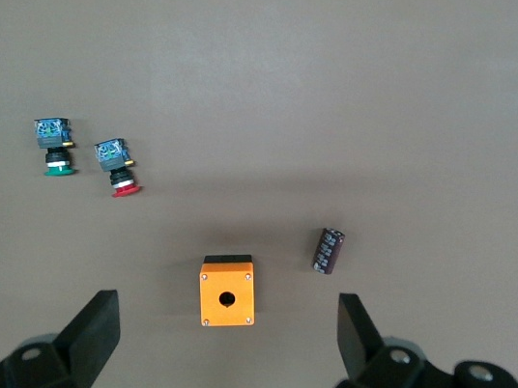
left or right to line up w/ the orange box at pixel (x=227, y=275)?
Answer:
Left.
Is the orange box at pixel (x=227, y=275) still farther away than 70 cm along the line the tool tip is pointing? Write 1 for yes and 0 for no.
Answer:
0
